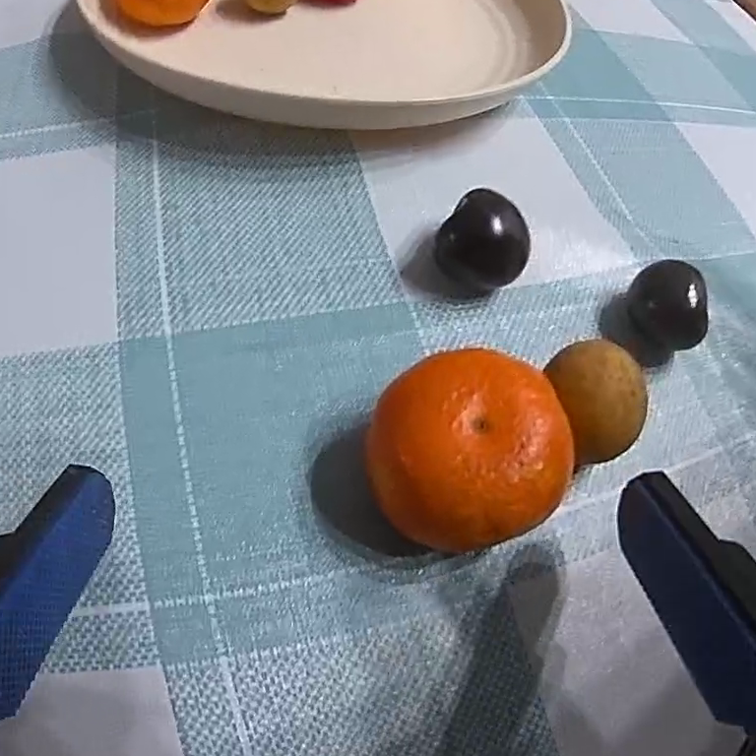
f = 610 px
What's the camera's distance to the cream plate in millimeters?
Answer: Around 235 mm.
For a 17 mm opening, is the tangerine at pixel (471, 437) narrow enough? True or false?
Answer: False.
